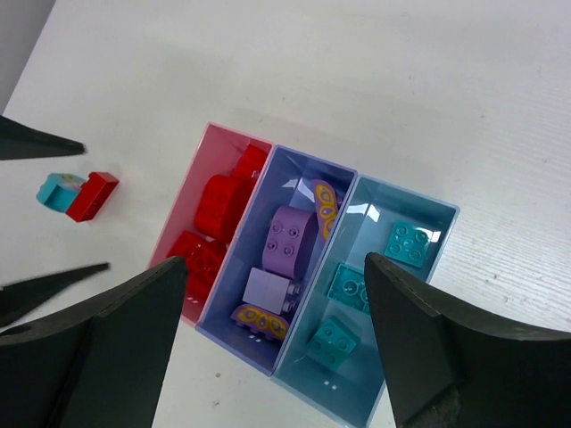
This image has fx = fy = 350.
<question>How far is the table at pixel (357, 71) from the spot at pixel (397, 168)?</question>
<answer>111 mm</answer>
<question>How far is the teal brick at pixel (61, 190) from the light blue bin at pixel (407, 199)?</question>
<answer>379 mm</answer>
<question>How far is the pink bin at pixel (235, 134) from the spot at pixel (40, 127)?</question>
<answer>386 mm</answer>
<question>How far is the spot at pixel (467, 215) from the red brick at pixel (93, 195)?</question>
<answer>399 mm</answer>
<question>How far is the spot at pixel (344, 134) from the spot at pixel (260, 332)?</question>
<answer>205 mm</answer>
